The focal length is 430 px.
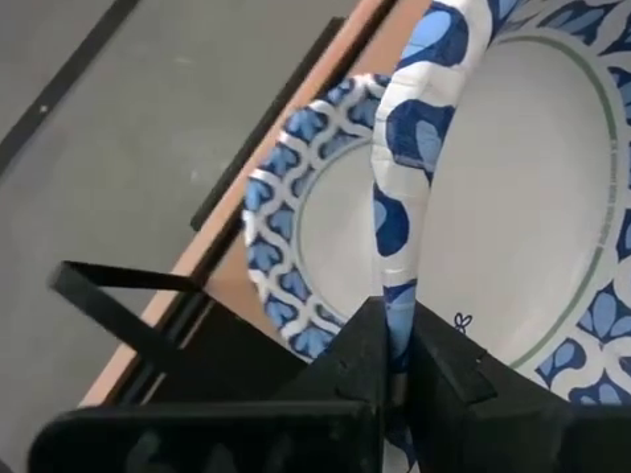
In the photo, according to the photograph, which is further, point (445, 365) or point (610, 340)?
point (610, 340)

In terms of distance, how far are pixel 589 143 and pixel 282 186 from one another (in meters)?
0.17

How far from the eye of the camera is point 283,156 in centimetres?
26.2

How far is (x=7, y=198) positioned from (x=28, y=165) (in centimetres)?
12.1

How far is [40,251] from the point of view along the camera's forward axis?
4.518 feet

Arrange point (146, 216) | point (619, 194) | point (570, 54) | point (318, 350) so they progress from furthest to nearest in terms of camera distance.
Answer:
1. point (146, 216)
2. point (318, 350)
3. point (619, 194)
4. point (570, 54)

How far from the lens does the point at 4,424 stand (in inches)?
51.49

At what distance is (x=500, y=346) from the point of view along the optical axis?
16.2cm

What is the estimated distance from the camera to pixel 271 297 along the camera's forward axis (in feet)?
0.81

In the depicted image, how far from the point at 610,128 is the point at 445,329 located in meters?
0.12

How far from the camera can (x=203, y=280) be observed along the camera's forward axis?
31.9 cm

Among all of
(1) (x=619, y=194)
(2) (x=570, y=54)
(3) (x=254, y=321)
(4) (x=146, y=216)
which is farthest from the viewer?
(4) (x=146, y=216)

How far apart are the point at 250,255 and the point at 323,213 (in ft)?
0.20

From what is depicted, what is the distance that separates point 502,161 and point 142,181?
1354 mm

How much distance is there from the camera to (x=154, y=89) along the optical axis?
55.39 inches

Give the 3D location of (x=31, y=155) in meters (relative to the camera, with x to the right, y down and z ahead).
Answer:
(-0.901, -0.259, 1.438)

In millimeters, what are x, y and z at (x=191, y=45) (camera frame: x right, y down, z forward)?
(-395, -613, 1412)

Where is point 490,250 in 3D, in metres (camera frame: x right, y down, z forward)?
(0.067, 0.005, 0.159)

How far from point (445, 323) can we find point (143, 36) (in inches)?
63.92

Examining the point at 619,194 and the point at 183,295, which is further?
the point at 183,295

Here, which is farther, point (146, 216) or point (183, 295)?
point (146, 216)

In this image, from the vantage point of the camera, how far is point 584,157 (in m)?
0.15

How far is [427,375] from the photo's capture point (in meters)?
0.07
